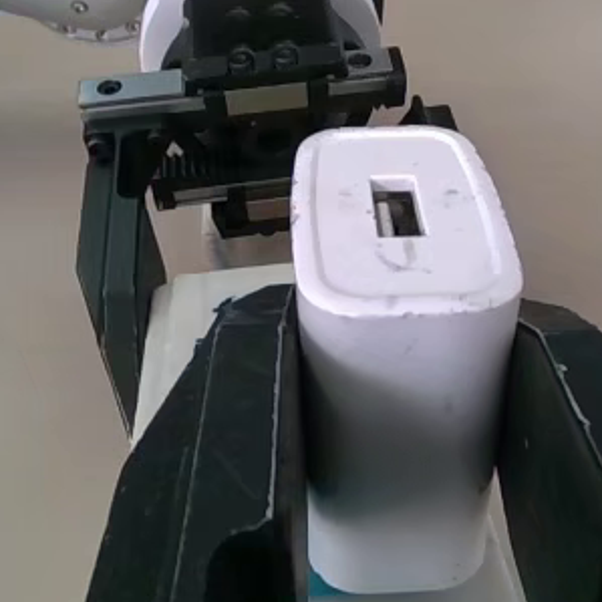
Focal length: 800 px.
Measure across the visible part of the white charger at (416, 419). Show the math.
True size ≈ 5.8 cm
Edge pixels: (401, 127), (425, 588)
Apparent size = √((425 − 401)² + (588 − 127)²) = 462 px
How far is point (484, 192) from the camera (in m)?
0.091
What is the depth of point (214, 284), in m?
0.167
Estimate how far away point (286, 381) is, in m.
0.072
